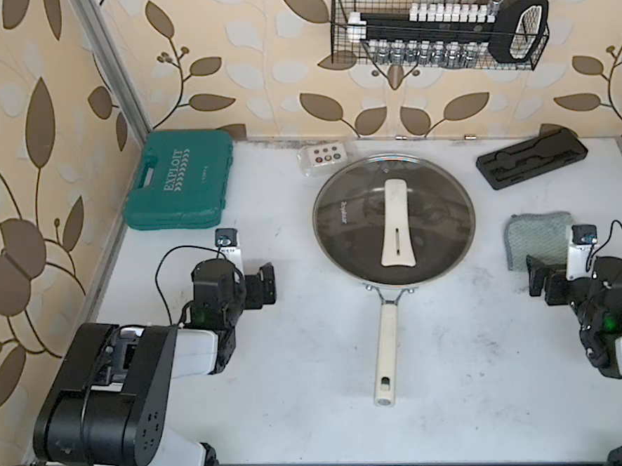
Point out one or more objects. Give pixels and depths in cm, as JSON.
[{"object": "cream frying pan dark interior", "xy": [389, 283], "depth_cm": 88.0}, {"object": "green plastic tool case", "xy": [185, 176], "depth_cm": 109.2}, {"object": "black white socket set holder", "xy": [427, 36], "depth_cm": 86.9}]
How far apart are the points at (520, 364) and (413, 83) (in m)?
0.611
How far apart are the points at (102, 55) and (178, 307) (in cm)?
60.0
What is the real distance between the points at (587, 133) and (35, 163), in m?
1.164
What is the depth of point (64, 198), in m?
0.961
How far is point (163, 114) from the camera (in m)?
1.211
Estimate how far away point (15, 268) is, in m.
0.813
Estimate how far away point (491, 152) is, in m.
1.178
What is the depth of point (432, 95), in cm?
116.3
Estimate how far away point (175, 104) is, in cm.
119.4
